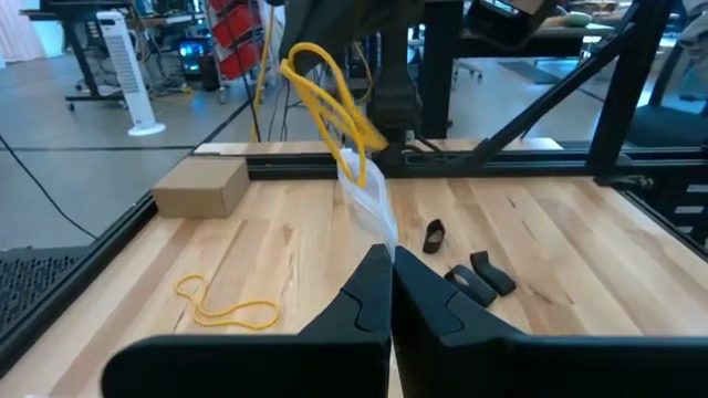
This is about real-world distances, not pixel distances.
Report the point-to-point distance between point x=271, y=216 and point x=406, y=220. 0.197 metres
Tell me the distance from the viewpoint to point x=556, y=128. 2.950 metres
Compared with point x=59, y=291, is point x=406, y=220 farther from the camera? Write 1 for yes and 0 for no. 1
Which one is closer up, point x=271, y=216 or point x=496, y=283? point x=496, y=283
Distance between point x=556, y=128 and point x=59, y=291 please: 3.319 metres
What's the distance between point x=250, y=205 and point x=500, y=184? 0.410 metres
